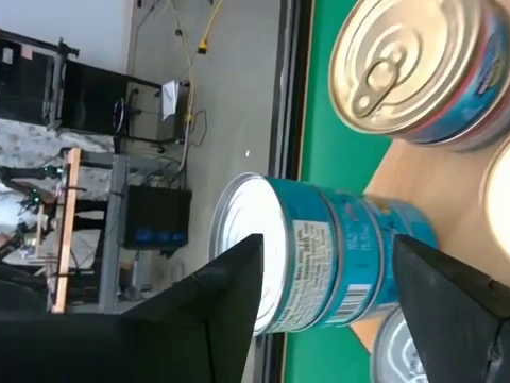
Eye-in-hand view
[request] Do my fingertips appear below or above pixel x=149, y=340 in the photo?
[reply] Above.
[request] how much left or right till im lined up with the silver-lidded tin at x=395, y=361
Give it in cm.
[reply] right: 4.2
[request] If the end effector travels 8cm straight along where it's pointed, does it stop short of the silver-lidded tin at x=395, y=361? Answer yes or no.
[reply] No.
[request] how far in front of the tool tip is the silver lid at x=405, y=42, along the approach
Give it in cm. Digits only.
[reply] 8.1
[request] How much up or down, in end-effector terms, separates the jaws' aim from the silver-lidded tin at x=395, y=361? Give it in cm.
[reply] down: 8.6
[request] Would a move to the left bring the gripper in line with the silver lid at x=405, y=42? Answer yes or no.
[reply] No.
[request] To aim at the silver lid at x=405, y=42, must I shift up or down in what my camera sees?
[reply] up
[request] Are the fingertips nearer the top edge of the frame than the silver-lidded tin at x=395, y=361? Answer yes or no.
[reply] Yes.
